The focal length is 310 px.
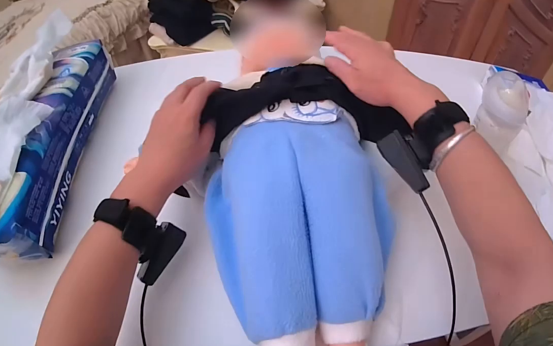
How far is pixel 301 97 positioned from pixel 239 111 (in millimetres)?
73

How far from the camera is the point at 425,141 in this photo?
0.932 feet

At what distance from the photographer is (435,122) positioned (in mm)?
272

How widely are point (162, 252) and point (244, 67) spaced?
0.283m

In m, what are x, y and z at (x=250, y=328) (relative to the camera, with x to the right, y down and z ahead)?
(-0.025, 0.138, 0.255)

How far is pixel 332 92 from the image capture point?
358 millimetres

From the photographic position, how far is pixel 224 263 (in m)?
0.303

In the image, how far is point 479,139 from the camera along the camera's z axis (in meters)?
0.255

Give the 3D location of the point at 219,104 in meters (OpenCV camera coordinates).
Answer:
(-0.068, -0.081, 0.362)

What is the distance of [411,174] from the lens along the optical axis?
0.300 meters

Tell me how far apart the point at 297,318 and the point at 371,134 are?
24.6 cm

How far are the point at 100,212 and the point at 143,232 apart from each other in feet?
0.155

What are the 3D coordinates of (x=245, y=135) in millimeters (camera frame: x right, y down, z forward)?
(-34, -42, 343)

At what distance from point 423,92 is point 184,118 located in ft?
0.828

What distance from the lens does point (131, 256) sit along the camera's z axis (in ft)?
0.869

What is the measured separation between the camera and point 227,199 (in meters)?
0.332

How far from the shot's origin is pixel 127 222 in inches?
10.20
